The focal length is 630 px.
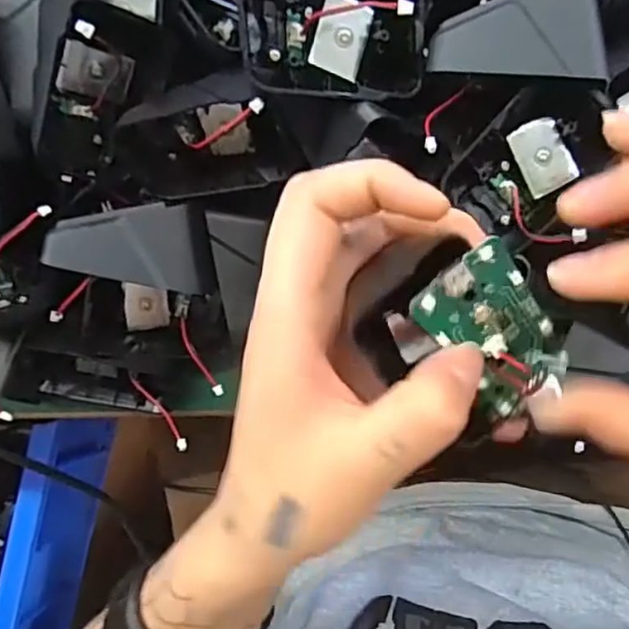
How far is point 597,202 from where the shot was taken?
0.160 m

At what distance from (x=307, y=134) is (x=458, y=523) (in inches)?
9.89

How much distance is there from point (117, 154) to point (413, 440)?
204 millimetres

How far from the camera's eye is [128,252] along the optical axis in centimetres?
29.7

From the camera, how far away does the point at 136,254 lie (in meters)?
0.296

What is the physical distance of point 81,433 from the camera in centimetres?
58.5

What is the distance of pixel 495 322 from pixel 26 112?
220 millimetres

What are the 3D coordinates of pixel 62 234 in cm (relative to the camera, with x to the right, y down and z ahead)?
(-10.3, -3.2, 30.1)

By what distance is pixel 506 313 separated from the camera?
0.604ft

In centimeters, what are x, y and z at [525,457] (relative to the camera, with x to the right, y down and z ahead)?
(16.6, 11.2, 46.1)

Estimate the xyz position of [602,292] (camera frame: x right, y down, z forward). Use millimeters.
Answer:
(74, -6, 151)

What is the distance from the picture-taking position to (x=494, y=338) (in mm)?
186

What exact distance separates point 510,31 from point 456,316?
0.390 feet

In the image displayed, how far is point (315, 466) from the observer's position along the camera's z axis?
0.595ft

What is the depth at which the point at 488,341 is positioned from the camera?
0.187 meters

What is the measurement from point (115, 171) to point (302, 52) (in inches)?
4.01

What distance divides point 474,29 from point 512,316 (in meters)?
0.116

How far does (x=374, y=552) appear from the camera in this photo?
1.223 feet
